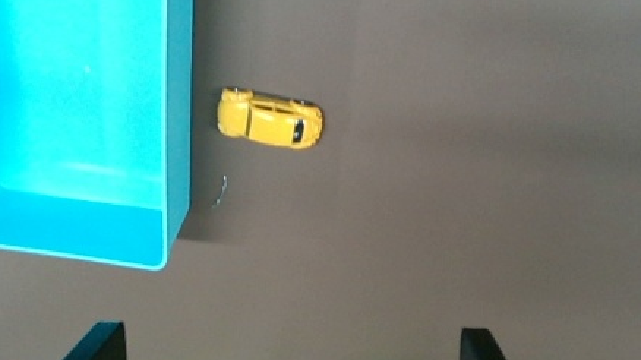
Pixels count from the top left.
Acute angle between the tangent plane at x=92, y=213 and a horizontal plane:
87 degrees
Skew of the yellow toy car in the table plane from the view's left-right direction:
10 degrees
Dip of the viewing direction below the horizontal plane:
66 degrees
